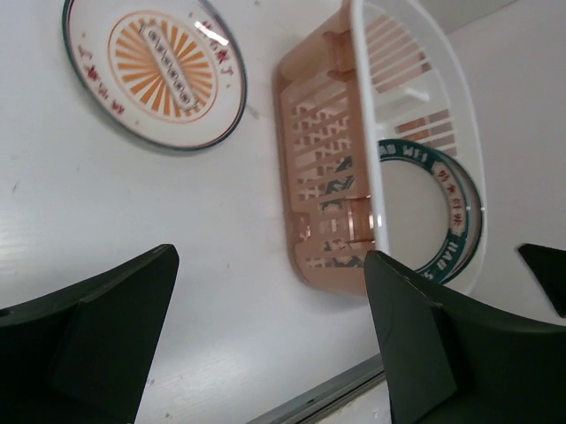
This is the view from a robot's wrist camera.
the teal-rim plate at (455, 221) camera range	0.385 m
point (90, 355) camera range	0.086 m
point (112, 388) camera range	0.097 m
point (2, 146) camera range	0.274 m
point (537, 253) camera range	0.340 m
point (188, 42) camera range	0.403 m
